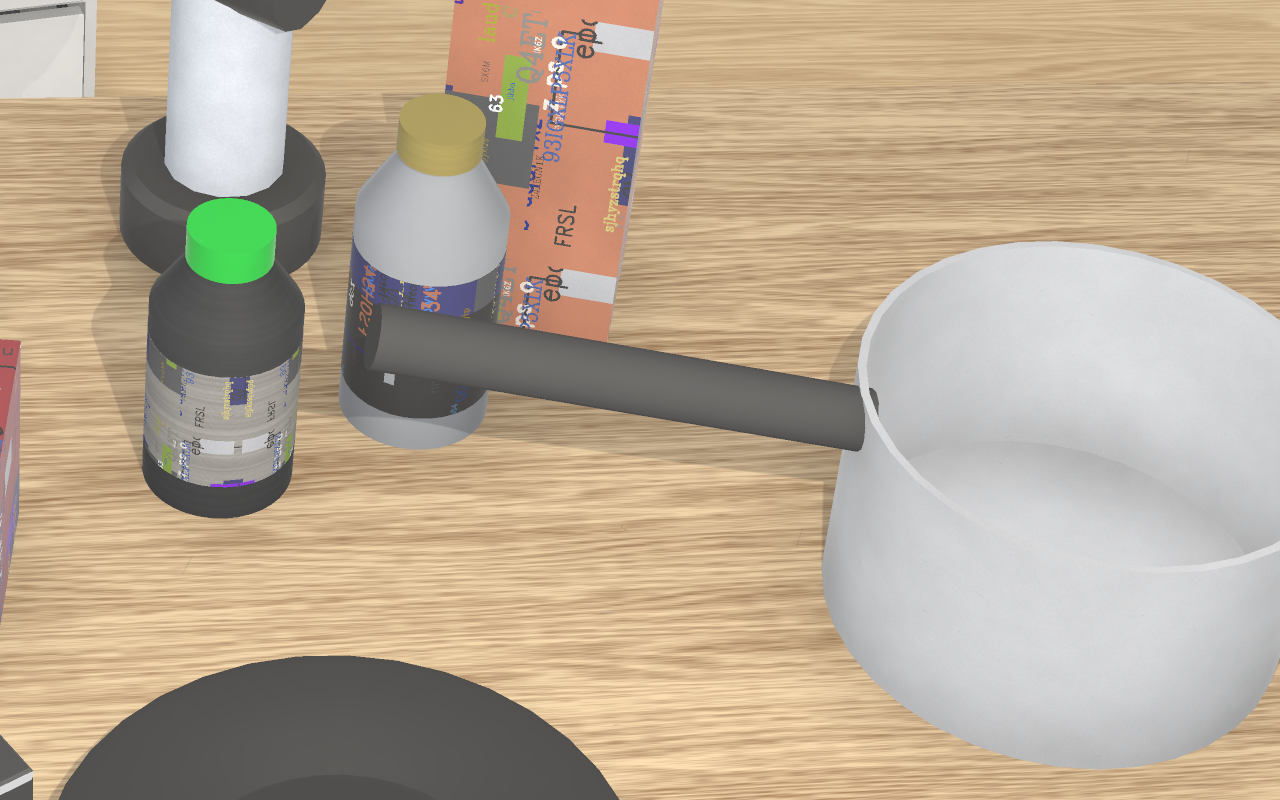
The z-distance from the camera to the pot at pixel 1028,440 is 131cm.
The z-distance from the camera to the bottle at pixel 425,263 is 121cm.
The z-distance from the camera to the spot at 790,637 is 122cm.
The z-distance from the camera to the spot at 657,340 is 133cm.
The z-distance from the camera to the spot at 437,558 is 123cm.
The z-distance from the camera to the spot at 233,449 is 121cm.
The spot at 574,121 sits 125cm from the camera.
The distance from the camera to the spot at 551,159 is 127cm.
